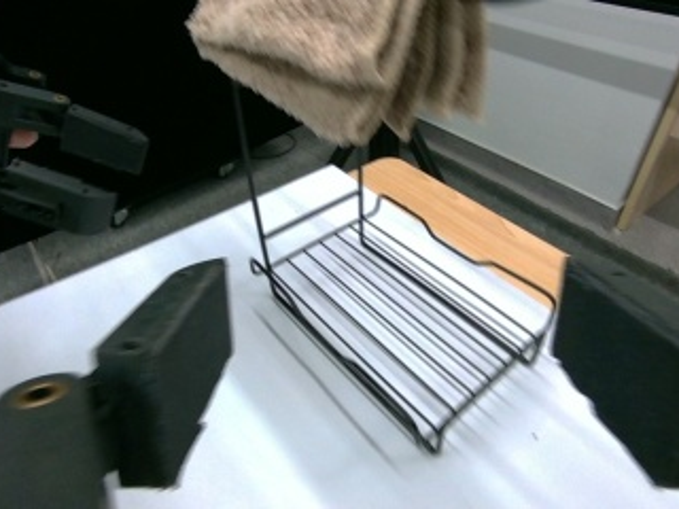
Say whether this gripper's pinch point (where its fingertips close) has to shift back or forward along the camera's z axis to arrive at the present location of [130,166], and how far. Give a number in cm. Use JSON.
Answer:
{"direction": "forward", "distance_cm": 15.0}

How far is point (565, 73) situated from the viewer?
1.286 metres

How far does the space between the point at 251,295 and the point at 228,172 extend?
1423mm

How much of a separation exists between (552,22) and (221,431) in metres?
1.382

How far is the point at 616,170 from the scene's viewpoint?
4.241 ft

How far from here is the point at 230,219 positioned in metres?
0.502

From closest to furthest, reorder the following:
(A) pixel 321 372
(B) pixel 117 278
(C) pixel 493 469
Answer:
(C) pixel 493 469
(A) pixel 321 372
(B) pixel 117 278

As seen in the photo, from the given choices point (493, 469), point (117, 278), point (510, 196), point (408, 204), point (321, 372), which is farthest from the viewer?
point (510, 196)

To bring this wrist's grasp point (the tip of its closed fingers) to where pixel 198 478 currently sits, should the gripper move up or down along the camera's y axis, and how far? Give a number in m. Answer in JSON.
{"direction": "down", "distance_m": 0.136}

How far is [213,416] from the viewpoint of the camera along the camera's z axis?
329 mm

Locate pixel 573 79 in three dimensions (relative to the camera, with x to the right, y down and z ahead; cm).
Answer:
(66.0, -49.2, 127.3)

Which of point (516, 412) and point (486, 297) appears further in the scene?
point (486, 297)

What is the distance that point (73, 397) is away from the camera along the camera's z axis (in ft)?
0.206

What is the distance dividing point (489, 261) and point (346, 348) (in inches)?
6.73

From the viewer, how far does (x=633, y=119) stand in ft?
3.921

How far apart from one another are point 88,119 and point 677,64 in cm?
130.1

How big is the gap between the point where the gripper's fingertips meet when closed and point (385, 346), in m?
0.264

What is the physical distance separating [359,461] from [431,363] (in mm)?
94

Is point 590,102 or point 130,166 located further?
point 590,102

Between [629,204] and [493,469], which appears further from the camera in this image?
[629,204]

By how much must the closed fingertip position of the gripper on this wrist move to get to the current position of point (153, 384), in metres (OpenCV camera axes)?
(-0.038, 0.010, -0.047)

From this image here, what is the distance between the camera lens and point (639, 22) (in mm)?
1089

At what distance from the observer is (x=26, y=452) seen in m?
0.053

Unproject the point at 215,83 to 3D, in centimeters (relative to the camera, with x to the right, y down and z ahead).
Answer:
(-40.5, -55.8, 151.2)

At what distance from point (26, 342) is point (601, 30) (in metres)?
1.381

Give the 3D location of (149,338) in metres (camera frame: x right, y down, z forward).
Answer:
(-0.028, 0.012, 0.068)

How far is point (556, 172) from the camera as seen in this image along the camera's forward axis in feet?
4.742
